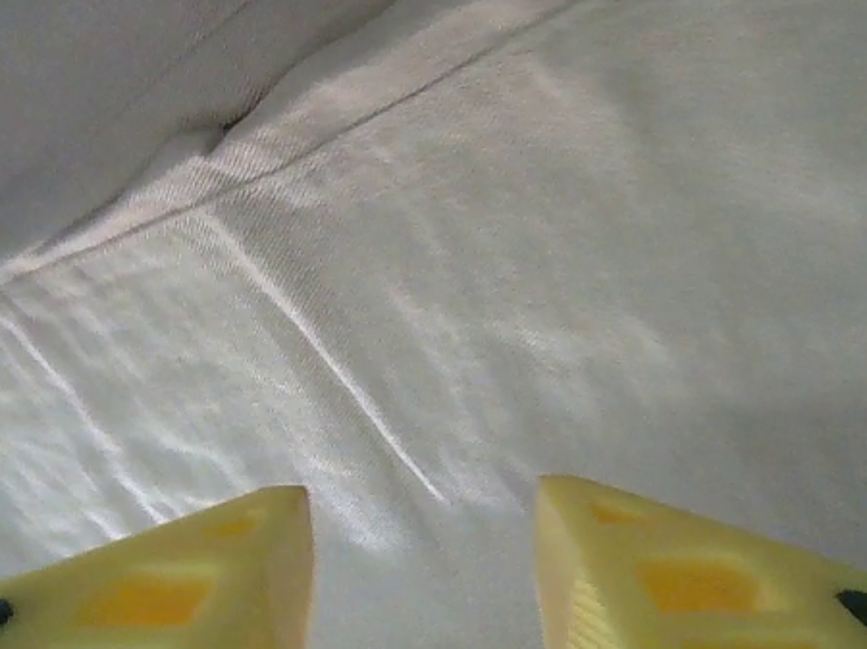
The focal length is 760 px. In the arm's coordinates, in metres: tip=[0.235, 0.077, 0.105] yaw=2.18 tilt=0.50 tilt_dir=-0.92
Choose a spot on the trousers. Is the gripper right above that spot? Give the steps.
Trousers: pixel (569, 210)
Spot straight below the gripper: (622, 222)
Gap right in the picture ~ -0.012 m
Gap up in the picture ~ 0.001 m
Picture right, in the arm's axes = (cos(yaw), sin(yaw)) = (cos(2.18), sin(2.18)) = (-0.572, 0.820)
Picture up, in the arm's axes = (-sin(yaw), cos(yaw)) = (-0.820, -0.572)
Move = gap right * picture right + gap up * picture up = -0.012 * (-0.572, 0.820) + 0.001 * (-0.820, -0.572) = (0.006, -0.010) m
New position = tip + move = (0.235, 0.077) + (0.006, -0.010) = (0.241, 0.067) m
Distance to move = sqrt(0.006**2 + (-0.010)**2) = 0.012 m
Lined up (within 0.02 m)? 0.012 < 0.02, so yes
